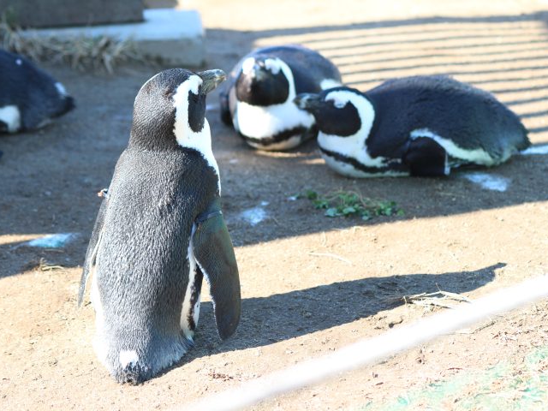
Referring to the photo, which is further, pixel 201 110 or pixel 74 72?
pixel 74 72

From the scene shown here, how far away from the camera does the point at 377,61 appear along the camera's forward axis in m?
6.91

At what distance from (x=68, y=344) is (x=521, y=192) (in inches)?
100

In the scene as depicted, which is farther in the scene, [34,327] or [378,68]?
[378,68]

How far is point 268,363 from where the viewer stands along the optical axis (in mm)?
2771

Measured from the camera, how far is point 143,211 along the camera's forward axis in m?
2.81

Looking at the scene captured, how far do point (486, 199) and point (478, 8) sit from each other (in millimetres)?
4877

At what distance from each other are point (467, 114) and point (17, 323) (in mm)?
2646

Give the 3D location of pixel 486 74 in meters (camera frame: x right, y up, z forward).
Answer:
(1.71, 1.06, 6.45)

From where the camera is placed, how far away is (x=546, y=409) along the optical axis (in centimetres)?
237

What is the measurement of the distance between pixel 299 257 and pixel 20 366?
54.0 inches

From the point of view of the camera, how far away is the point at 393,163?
178 inches

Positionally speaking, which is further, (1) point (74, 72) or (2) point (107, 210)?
(1) point (74, 72)

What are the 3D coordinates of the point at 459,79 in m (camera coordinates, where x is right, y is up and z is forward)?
(1.46, 1.00, 6.33)

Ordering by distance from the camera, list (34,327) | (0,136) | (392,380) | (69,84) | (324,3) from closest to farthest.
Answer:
1. (392,380)
2. (34,327)
3. (0,136)
4. (69,84)
5. (324,3)

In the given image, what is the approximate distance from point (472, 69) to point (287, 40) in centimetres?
191

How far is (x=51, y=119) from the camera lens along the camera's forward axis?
18.3 ft

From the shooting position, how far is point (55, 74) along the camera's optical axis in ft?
21.7

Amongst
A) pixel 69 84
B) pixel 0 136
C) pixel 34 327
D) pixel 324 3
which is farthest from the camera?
pixel 324 3

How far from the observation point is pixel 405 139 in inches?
176

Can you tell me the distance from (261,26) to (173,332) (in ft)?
19.5

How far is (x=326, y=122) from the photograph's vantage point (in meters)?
4.59

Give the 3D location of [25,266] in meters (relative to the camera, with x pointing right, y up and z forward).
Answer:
(-1.15, -0.28, 3.68)
